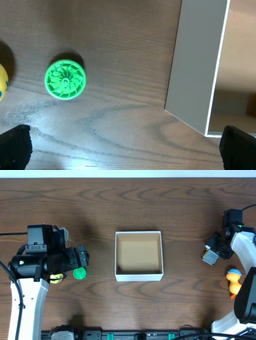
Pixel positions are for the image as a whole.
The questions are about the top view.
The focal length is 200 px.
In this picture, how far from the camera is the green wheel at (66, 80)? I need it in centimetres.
25.1 centimetres
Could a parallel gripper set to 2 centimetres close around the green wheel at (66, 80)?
no
